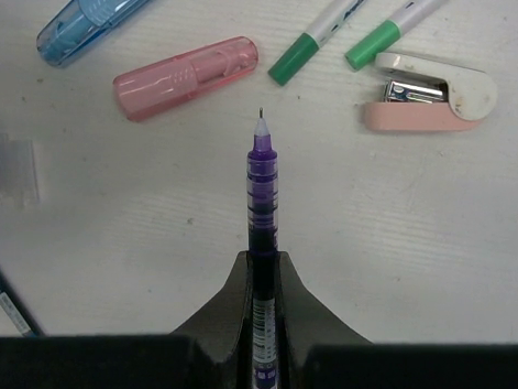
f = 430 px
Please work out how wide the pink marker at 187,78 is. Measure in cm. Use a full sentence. In reality, the pink marker at 187,78 is 2.5cm wide.
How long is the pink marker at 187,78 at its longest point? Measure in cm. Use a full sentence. Based on the photo, the length of the pink marker at 187,78 is estimated at 8.5cm.
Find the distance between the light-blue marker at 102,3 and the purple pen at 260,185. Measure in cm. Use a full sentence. The distance from the light-blue marker at 102,3 to the purple pen at 260,185 is 17.2cm.
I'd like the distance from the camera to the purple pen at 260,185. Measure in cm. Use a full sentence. The purple pen at 260,185 is at a depth of 13.1cm.
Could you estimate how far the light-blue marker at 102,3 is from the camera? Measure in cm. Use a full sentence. From where the picture was taken, the light-blue marker at 102,3 is about 23.5cm away.
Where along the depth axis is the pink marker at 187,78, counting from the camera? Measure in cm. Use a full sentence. The pink marker at 187,78 appears at a camera distance of 24.3cm.
